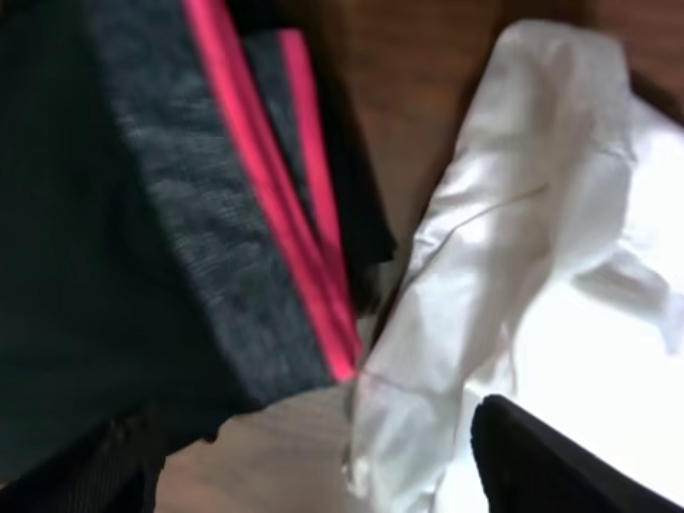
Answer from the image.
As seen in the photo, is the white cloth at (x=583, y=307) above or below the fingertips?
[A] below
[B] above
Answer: [B]
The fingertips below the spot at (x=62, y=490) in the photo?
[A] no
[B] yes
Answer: [A]
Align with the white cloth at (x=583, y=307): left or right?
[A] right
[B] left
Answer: [A]
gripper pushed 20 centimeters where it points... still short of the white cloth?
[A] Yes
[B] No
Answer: [B]
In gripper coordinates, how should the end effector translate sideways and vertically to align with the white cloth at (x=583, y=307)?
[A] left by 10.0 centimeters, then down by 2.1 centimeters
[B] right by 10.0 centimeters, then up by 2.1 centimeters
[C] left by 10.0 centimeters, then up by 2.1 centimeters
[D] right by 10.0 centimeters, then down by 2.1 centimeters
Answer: [D]
